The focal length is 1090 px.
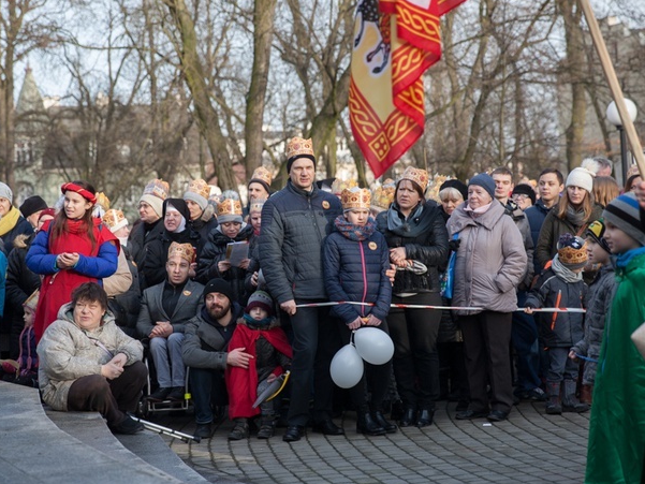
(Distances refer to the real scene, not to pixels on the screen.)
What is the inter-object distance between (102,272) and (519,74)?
16594 millimetres

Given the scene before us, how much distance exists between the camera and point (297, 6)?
25.0 metres

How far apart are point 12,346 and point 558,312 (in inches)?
220

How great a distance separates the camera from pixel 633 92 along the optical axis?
120ft

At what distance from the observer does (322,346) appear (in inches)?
374

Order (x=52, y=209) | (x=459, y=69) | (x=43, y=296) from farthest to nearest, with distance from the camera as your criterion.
(x=459, y=69), (x=52, y=209), (x=43, y=296)

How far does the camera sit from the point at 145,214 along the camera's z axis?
1212 centimetres

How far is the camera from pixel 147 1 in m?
25.6

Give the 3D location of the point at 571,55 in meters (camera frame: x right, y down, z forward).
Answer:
(6.48, -4.86, 28.40)

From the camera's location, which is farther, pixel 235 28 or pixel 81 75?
pixel 81 75

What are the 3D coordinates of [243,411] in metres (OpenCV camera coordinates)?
(-0.68, 1.45, 9.33)

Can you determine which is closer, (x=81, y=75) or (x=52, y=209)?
(x=52, y=209)

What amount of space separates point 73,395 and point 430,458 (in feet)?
8.95

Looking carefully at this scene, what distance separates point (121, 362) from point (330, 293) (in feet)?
6.23

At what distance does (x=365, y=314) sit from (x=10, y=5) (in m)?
21.5

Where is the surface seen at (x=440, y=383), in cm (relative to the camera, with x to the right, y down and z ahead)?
(121, 146, 1124)

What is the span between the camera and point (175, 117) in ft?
137

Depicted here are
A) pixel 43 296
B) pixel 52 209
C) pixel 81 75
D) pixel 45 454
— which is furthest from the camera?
pixel 81 75

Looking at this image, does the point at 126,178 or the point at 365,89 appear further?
the point at 126,178

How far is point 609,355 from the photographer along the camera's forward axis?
5940 mm

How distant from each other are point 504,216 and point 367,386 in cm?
202

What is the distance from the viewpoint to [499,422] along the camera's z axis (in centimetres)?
967

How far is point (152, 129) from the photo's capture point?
1475 inches
